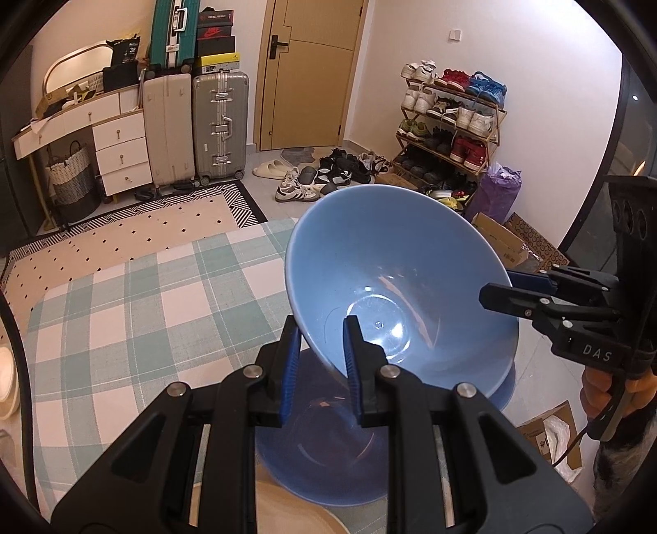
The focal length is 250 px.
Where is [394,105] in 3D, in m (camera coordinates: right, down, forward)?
(0.718, -1.544, 2.141)

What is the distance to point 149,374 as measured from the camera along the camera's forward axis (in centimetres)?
31.4

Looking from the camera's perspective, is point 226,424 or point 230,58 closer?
point 226,424

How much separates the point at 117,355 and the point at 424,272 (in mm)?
501

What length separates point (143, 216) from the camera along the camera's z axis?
1.47m

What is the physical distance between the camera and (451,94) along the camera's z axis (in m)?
1.44

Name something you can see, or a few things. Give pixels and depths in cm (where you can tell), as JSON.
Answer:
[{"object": "beige plate", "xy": [288, 509]}, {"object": "large light-blue bowl", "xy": [394, 288], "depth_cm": 22.3}, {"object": "checked tablecloth", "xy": [123, 308], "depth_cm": 38.8}, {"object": "shoe rack", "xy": [448, 132], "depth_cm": 162.6}, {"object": "patterned rug", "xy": [144, 230], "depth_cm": 135.6}]

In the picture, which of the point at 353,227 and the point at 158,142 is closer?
the point at 353,227

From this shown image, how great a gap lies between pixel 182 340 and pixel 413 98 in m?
2.08

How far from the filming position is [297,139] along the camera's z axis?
103.34 inches

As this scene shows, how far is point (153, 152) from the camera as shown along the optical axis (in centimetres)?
146.4

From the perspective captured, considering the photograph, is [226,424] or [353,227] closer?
[226,424]

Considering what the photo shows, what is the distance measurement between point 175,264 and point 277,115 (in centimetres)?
234.1

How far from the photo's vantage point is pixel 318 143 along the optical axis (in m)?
2.78

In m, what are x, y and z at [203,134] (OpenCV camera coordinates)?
(-0.908, -0.935, 1.587)

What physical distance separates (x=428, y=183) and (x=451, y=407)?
201.7cm

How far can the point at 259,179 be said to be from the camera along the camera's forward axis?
6.722 feet

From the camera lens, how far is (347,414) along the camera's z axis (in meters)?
0.31
